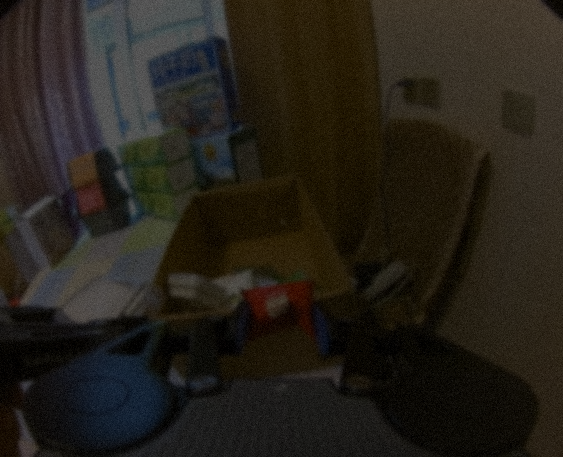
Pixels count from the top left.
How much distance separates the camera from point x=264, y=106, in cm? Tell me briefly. Roughly 75.0 centimetres from the viewpoint.
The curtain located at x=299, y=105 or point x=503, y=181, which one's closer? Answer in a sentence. Point x=503, y=181 is in front.
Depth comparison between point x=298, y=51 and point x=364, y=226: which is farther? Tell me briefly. Point x=364, y=226, I'd say.
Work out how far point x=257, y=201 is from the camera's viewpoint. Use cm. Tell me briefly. About 52.5 centimetres.
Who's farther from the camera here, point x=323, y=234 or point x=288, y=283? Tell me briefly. Point x=323, y=234, I'd say.
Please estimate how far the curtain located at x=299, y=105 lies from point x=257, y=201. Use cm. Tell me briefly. Roughly 45.0 centimetres in a straight line.
